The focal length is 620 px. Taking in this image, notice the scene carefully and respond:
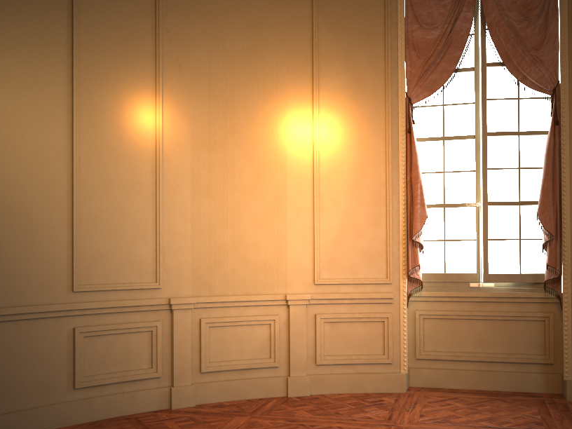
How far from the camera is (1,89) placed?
4338mm

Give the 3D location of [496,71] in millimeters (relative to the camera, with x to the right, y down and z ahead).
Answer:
(1881, -1279, 5544)

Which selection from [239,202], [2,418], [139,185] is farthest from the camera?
[239,202]

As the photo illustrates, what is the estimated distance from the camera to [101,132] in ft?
15.9

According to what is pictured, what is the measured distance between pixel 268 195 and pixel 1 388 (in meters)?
2.53

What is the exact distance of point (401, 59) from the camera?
18.4 feet

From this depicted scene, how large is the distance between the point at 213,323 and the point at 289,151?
1.63 meters

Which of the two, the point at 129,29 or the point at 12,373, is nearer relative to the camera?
the point at 12,373

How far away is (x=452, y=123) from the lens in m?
5.72

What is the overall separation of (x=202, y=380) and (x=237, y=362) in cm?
33

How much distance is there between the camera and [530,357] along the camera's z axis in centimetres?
536

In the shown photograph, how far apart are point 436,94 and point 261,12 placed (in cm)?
176

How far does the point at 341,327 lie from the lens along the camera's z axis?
18.0 feet

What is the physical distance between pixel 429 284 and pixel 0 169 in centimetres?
365

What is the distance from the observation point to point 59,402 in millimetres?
4494

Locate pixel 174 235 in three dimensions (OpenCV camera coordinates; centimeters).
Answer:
(-91, 18, 512)

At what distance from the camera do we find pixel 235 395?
521cm

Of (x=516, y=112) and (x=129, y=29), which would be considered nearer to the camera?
(x=129, y=29)

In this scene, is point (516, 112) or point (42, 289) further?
point (516, 112)

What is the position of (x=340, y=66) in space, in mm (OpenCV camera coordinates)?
(489, -1326, 5630)

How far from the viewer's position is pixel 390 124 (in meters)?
5.57

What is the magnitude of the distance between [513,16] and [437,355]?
308 cm

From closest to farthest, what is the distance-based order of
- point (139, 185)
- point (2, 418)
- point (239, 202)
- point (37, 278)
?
point (2, 418) → point (37, 278) → point (139, 185) → point (239, 202)
